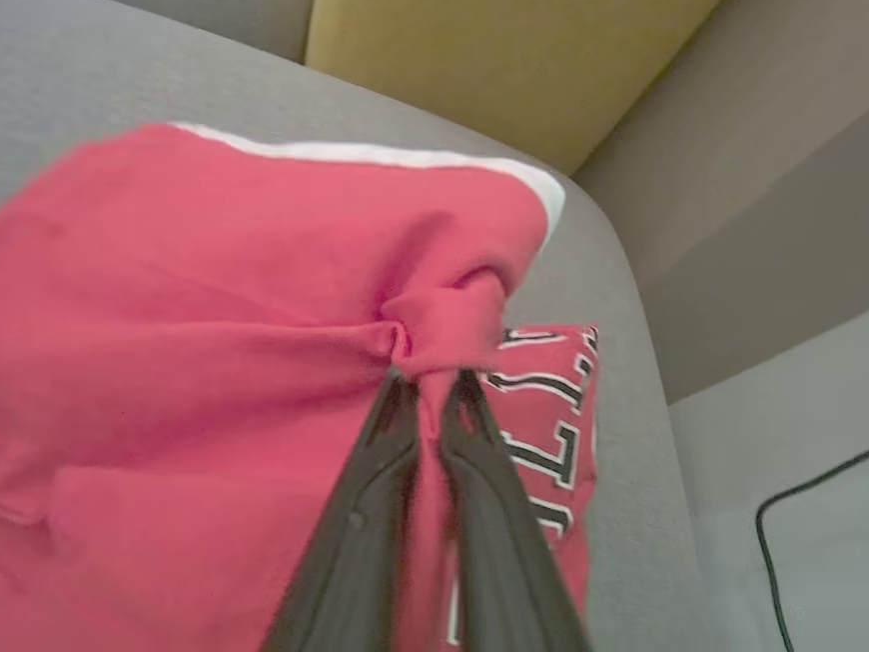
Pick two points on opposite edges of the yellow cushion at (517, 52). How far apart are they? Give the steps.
Real size: about 32.4 cm
Opposite edges: (307, 52), (674, 52)
Size in the image = 674 - 307 = 367 px
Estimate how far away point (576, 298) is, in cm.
36.4
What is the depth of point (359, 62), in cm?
42.6
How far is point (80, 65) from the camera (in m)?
0.277
